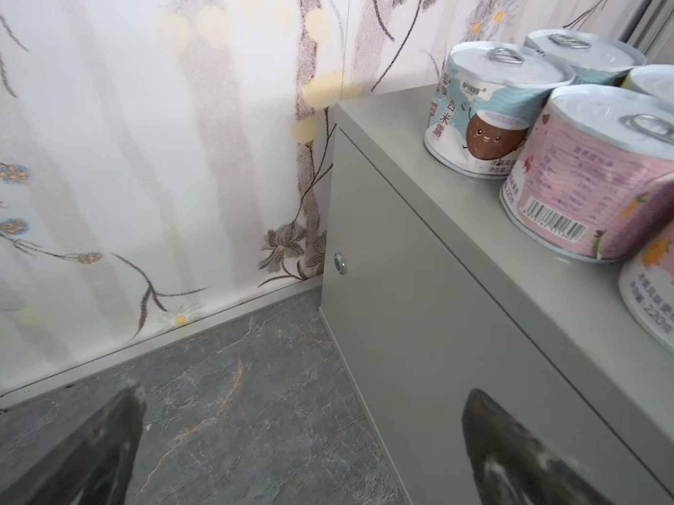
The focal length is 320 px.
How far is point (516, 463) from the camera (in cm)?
7.0
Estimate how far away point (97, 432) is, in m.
0.07
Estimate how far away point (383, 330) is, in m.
0.33
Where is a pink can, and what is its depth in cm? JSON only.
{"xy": [594, 181], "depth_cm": 15.7}
